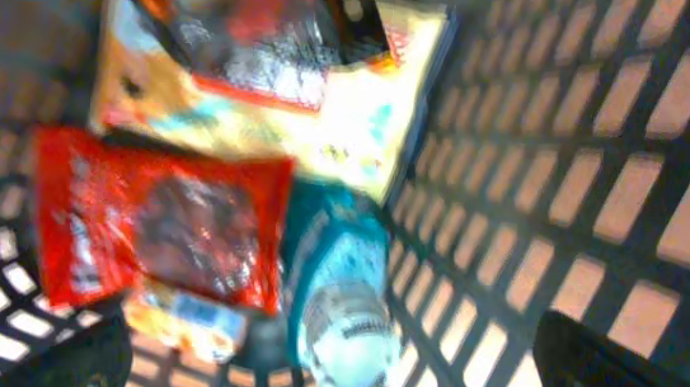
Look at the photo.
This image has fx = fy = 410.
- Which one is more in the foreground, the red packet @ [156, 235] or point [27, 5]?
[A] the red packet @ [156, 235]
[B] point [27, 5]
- [B]
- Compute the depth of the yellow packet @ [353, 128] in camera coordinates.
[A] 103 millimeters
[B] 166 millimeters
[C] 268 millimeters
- [C]
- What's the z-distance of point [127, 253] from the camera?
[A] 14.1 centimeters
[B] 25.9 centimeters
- [B]
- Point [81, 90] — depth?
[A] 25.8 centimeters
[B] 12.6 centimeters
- [A]
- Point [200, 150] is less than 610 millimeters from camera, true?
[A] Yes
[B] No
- [A]
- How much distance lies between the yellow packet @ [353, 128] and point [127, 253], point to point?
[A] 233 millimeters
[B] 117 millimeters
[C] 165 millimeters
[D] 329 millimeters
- [C]
